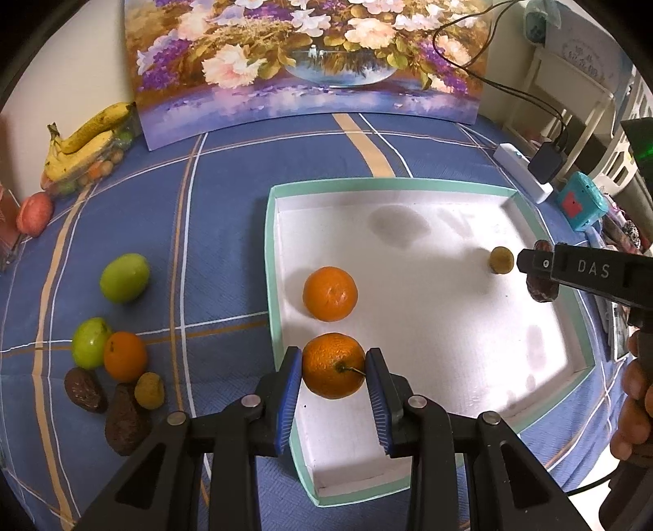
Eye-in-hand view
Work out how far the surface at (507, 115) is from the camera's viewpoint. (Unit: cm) 40.3 centimeters.
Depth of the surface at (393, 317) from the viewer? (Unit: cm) 17.8 centimeters.
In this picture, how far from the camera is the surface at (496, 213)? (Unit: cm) 24.3 centimeters.
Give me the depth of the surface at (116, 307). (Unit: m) 0.163 meters.
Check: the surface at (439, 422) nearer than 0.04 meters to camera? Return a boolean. False
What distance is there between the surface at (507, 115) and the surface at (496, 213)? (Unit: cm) 46.1 centimeters.
